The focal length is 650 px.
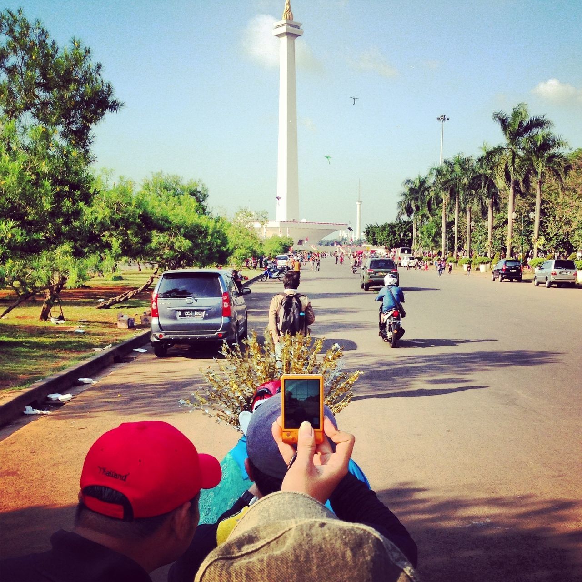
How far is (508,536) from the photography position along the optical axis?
4316mm

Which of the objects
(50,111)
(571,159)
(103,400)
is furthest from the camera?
(571,159)

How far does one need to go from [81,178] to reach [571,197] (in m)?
50.8

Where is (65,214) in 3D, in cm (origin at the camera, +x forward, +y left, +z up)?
(1134, 394, 134)

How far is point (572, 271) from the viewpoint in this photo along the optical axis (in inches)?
1452

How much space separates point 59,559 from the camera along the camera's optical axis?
1375 millimetres

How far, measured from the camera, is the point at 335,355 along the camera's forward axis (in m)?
4.91

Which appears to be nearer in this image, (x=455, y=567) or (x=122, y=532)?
(x=122, y=532)

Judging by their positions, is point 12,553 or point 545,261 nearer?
point 12,553

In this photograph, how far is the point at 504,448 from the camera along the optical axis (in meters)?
6.32

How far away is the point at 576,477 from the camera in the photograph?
550 cm

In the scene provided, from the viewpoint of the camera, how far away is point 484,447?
20.9ft

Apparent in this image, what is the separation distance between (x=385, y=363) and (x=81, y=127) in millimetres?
11910

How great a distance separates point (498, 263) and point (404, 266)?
31.1 metres

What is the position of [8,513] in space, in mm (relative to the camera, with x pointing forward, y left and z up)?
(4734, 2059, -1621)

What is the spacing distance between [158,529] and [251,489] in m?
0.85

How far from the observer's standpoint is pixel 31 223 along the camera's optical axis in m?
10.7

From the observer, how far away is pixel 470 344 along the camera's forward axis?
44.9ft

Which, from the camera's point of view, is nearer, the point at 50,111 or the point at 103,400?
the point at 103,400

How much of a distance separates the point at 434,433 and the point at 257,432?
5043 mm

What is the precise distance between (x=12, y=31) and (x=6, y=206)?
949 centimetres

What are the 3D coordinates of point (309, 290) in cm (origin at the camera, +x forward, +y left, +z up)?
(3269, -95, 1)

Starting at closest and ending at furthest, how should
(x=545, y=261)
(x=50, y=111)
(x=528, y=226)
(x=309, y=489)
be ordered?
(x=309, y=489) < (x=50, y=111) < (x=545, y=261) < (x=528, y=226)
